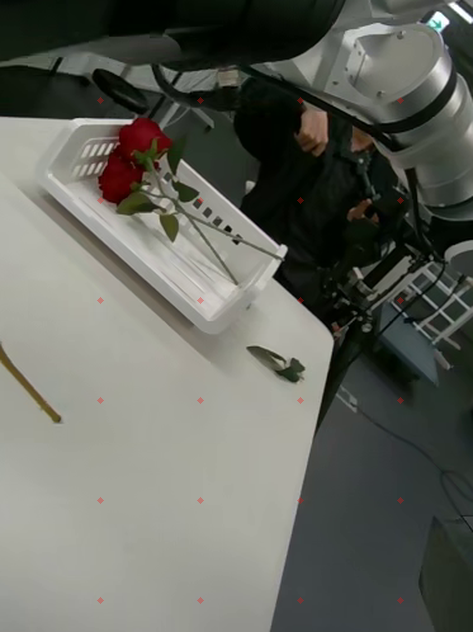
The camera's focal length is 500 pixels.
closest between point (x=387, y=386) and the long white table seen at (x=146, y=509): the long white table seen at (x=146, y=509)
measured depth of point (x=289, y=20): 8 inches
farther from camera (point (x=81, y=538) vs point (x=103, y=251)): point (x=103, y=251)
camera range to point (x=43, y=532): 15 inches
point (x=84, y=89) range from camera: 141 inches
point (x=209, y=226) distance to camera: 36 inches
